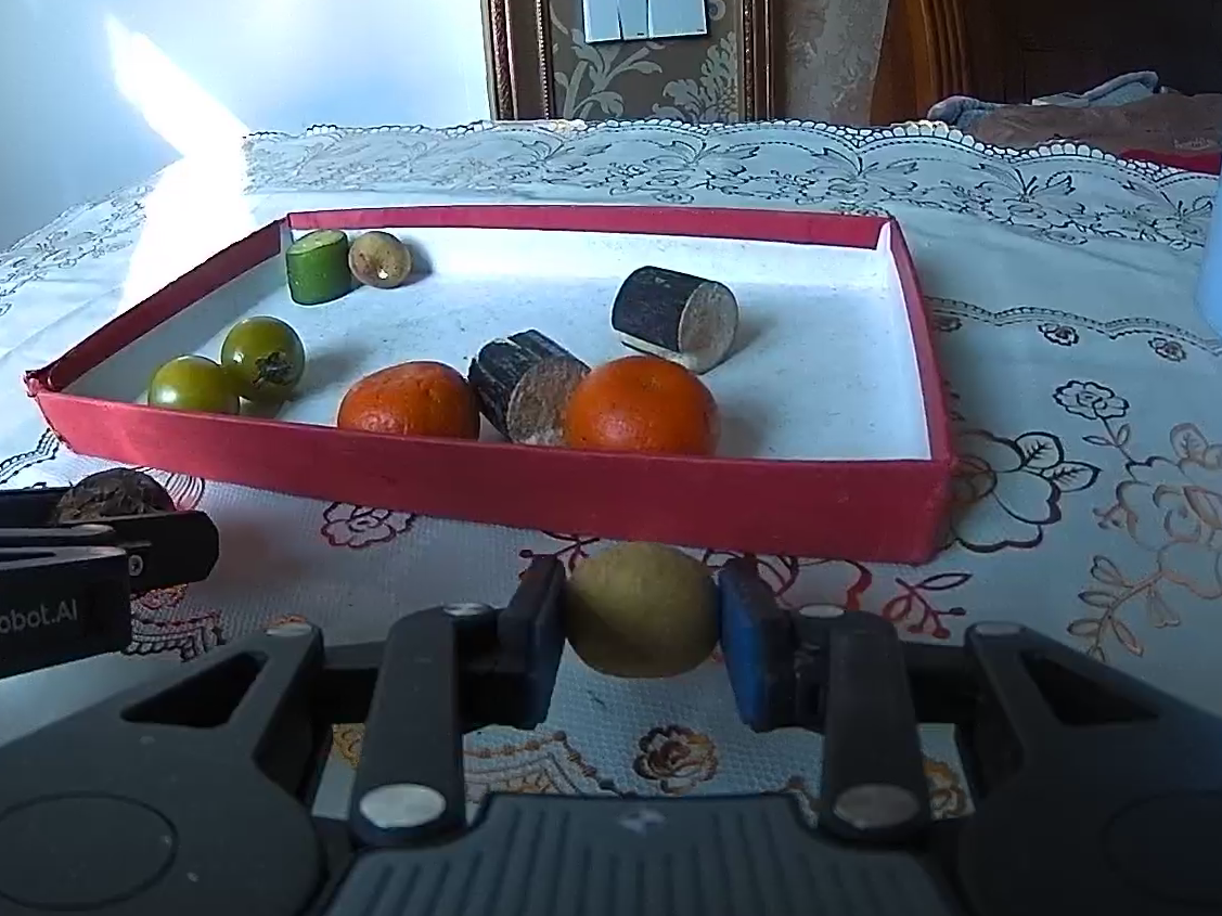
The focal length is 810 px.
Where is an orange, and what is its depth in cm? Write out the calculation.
Position in the image: (637, 402)
Opposite edges: (568, 401), (716, 407)
Size in pixels = sqrt((716 - 568)^2 + (407 - 401)^2) = 148 px
Physical size ≈ 4.1 cm
Depth = focal length * physical size / size in pixels = 810 * 4.1 / 148 = 22.4 cm
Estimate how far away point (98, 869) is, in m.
0.041
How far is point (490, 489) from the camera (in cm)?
21.5
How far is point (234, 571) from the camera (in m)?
0.210
